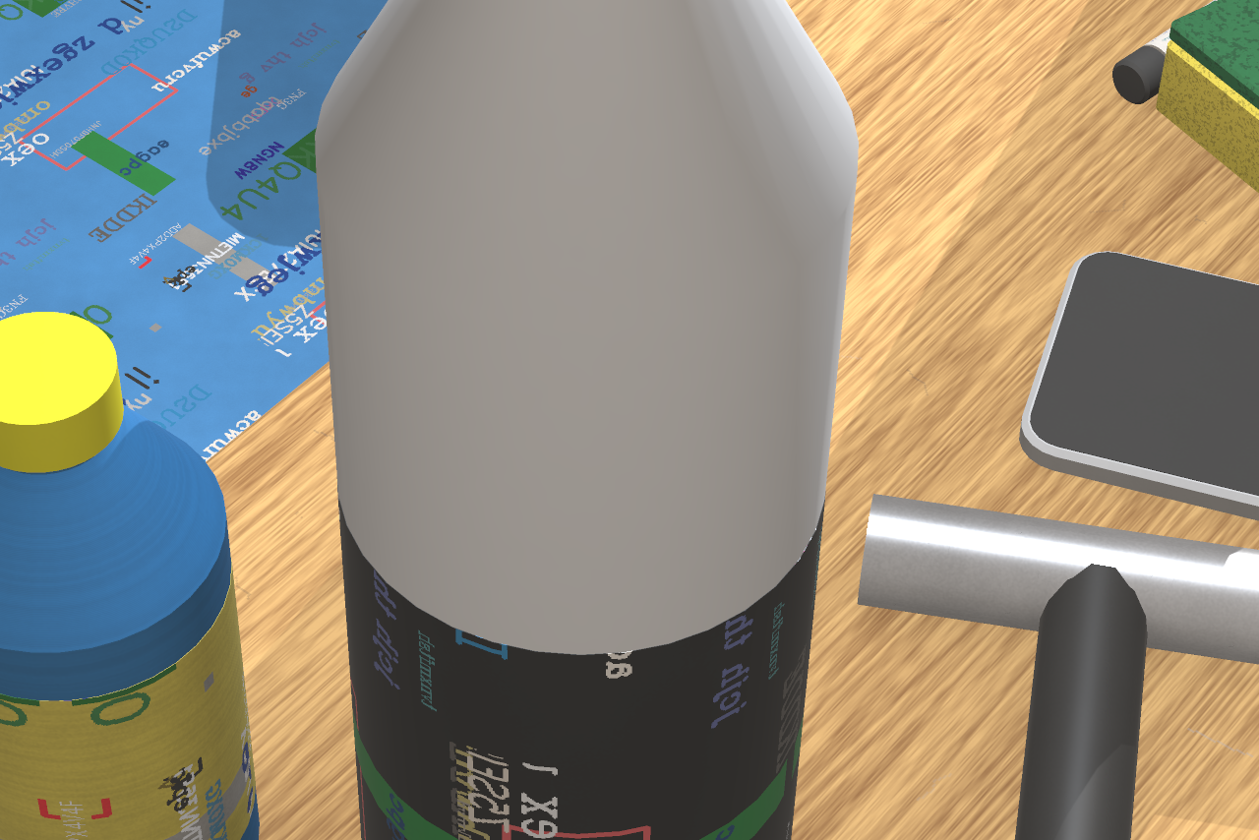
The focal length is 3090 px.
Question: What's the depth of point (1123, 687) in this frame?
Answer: 27.3 inches

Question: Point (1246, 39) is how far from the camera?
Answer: 33.0 inches

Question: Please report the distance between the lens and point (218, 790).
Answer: 25.5 inches

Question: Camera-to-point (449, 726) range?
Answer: 21.7 inches

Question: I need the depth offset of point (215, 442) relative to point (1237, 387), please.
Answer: 38.6 inches

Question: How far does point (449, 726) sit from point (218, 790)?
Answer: 4.5 inches

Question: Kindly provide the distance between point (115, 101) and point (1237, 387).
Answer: 50.9 inches

